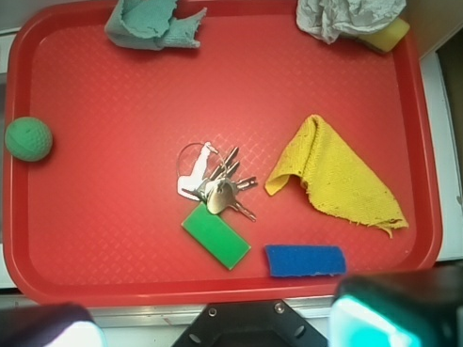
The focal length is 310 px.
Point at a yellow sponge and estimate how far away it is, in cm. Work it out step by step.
Pixel: (386, 35)
Edge pixels: (368, 46), (409, 27)
Apparent size = sqrt((409 - 368)**2 + (46 - 27)**2) = 45 px
Physical size ~ 4.2 cm
Distance from the camera = focal length * physical size / apparent size = 310 * 4.2 / 45 = 28.9 cm
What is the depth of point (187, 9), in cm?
30.5
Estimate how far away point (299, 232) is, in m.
0.297
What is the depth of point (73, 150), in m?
0.296
